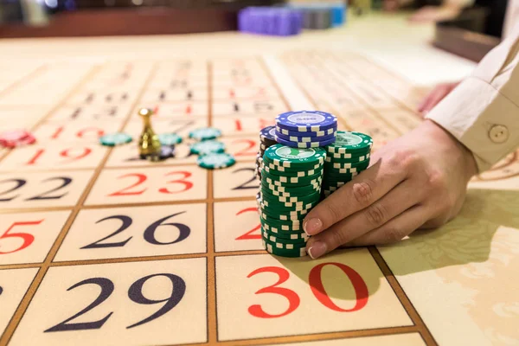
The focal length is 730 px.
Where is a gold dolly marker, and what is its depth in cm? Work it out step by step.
Pixel: (148, 137)
Edge pixels: (144, 108), (151, 160)
Size in the image = √((151 - 144)² + (160 - 108)²) = 52 px
Physical size ≈ 5.0 cm
Depth = focal length · physical size / size in the image = 730 · 5.0 / 52 = 70.2 cm
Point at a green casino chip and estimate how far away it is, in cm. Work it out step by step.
Pixel: (294, 156)
Edge pixels: (264, 155), (325, 156)
Size in the image = √((325 - 264)² + (156 - 155)²) = 61 px
Physical size ≈ 4.0 cm
Depth = focal length · physical size / size in the image = 730 · 4.0 / 61 = 47.9 cm
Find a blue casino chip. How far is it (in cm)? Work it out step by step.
Pixel: (306, 121)
Edge pixels: (276, 121), (336, 121)
Size in the image = 336 - 276 = 60 px
Physical size ≈ 4.2 cm
Depth = focal length · physical size / size in the image = 730 · 4.2 / 60 = 51.1 cm
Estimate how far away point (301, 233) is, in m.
0.49
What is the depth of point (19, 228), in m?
0.55
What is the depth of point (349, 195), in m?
0.48
